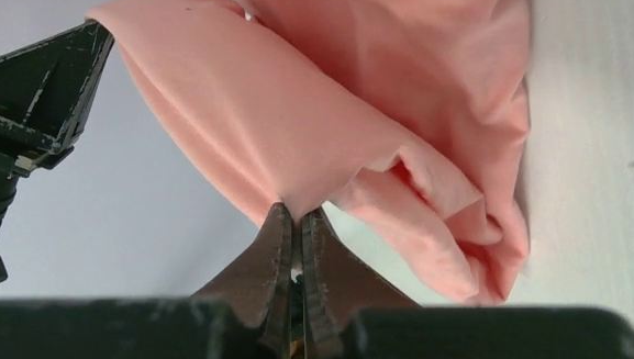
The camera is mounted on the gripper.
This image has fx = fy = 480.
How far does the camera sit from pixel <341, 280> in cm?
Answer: 8.4
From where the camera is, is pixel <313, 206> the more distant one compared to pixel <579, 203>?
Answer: Nope.
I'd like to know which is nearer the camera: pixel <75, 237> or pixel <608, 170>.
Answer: pixel <608, 170>
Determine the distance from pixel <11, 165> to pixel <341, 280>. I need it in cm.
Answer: 27.8
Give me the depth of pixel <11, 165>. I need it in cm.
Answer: 28.3
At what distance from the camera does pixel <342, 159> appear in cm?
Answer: 14.6
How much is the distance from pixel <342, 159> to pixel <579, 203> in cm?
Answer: 11.3
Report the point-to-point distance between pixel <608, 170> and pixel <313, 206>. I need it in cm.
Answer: 11.3
